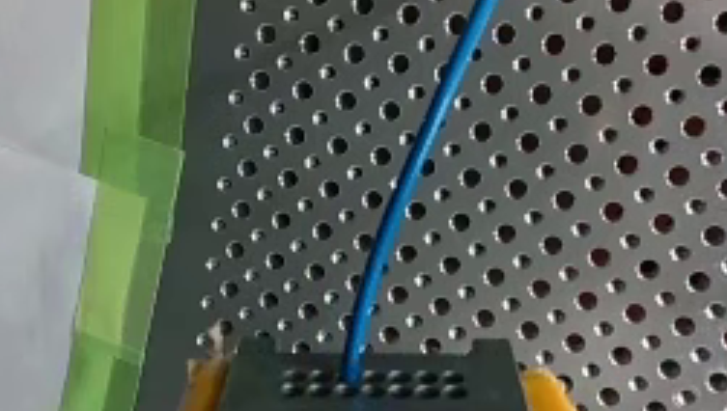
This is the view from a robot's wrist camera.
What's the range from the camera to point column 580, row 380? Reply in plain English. The estimated depth of point column 580, row 380 from the camera is 38.0 centimetres.
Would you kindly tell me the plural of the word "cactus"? Cacti or cactuses.
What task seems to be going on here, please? It seems that a blue cable is being handled or routed over a perforated surface, though the exact goal isn't clear.
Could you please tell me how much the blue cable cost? I'm sorry, but I can't tell its price from the photo.
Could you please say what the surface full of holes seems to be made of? Metal, it seems.
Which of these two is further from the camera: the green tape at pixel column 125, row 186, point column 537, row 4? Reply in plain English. Given the green tape at pixel column 125, row 186 and point column 537, row 4, the farther one from the lens is the green tape at pixel column 125, row 186.
